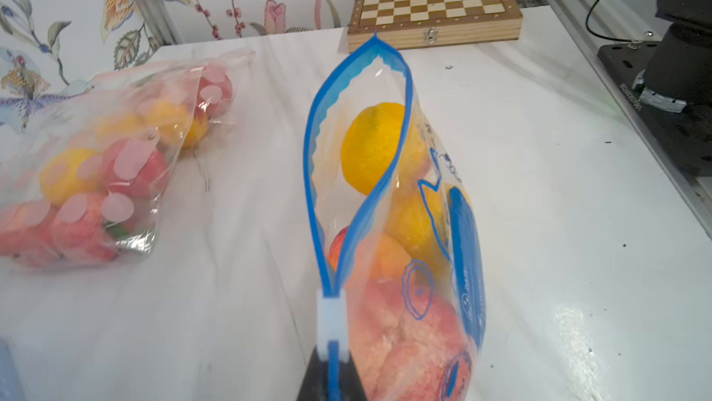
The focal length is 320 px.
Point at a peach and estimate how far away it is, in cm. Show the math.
Pixel: (133, 166)
Endpoints: (134, 138), (134, 197)
Size in the image = 197 − 138 = 59 px
Real size ≈ 5.6 cm
Depth = focal length × real size / size in the image = 320 × 5.6 / 59 = 30.4 cm
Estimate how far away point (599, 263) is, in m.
0.241
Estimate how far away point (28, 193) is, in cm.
30.7
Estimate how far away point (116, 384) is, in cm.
24.0
